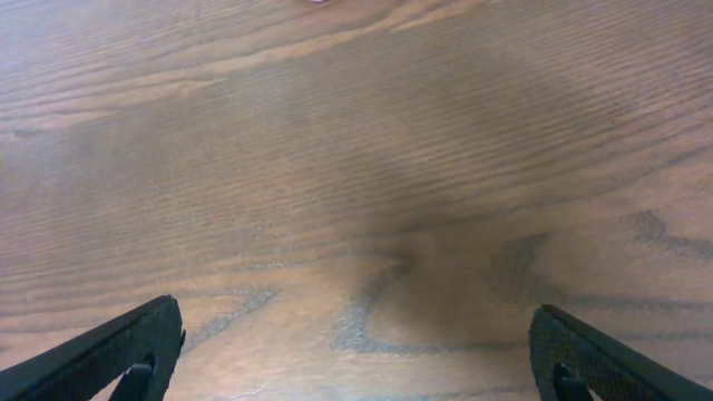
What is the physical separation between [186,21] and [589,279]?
1.231 feet

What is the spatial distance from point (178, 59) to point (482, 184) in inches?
10.81

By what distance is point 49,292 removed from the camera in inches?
9.80

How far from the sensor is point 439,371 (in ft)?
0.607

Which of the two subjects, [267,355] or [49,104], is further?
[49,104]

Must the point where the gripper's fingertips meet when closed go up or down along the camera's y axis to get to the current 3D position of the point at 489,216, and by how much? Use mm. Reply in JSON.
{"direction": "up", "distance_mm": 25}

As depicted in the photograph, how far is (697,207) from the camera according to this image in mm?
190

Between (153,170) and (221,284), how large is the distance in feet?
0.364

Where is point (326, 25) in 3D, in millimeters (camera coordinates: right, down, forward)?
(-21, -142, 295)

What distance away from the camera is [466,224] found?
0.691 feet

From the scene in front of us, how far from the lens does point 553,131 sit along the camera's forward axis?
0.221m

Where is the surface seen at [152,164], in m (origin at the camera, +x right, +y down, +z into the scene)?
(-0.154, -0.026, 0.274)

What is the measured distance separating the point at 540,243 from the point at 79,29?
45.7cm

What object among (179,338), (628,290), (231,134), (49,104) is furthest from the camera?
(49,104)

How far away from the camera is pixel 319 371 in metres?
0.196

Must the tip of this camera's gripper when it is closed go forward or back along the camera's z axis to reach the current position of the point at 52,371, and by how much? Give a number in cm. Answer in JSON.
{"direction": "back", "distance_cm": 3.6}

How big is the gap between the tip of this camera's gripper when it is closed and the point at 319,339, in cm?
11.8

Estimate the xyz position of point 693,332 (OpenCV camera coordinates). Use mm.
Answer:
(161, 63, 170)

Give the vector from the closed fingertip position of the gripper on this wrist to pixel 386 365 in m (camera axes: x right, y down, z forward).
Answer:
(0.018, 0.054, 0.096)

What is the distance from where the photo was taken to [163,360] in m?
0.086

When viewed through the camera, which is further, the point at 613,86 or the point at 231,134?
the point at 231,134

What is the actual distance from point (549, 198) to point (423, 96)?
0.344 feet

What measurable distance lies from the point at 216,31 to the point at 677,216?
35.7 cm

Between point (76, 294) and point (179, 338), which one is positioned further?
point (76, 294)

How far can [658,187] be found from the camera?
0.647 ft

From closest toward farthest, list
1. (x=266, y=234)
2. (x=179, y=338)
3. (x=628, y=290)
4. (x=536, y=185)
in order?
(x=179, y=338)
(x=628, y=290)
(x=536, y=185)
(x=266, y=234)

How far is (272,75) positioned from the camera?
0.285 metres
